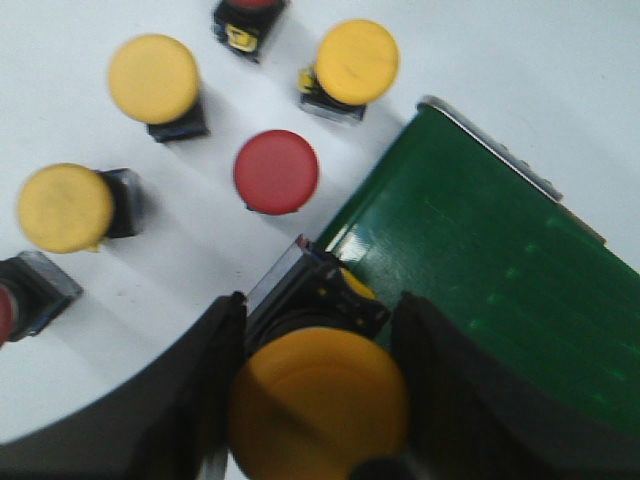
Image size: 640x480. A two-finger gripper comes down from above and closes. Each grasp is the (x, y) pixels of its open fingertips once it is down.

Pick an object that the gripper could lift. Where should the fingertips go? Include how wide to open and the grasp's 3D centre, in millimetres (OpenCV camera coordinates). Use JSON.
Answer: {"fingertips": [[213, 166], [335, 189]], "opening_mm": 61, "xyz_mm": [-22, -20, 243]}

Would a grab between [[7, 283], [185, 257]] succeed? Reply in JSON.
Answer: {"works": false, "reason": "slips"}

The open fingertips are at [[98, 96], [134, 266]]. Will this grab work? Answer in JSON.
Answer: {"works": false, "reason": "blocked"}

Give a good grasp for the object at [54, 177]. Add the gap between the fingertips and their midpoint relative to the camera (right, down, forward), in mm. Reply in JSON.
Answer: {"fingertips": [[88, 271], [89, 145]], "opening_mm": 60, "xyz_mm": [-110, -4, 235]}

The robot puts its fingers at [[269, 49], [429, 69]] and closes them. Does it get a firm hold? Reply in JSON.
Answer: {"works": true}

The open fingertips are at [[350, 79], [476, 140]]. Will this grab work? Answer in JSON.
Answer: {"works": false, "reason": "finger_hits_object"}

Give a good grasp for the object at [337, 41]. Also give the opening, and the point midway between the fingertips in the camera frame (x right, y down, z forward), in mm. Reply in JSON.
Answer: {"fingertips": [[297, 45], [398, 110]], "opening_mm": 60, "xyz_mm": [14, -70, 247]}

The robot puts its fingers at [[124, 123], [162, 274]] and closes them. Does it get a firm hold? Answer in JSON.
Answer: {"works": false, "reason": "finger_hits_object"}

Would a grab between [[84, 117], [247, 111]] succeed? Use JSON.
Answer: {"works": true}

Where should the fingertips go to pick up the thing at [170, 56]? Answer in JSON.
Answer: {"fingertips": [[117, 136], [216, 53]]}

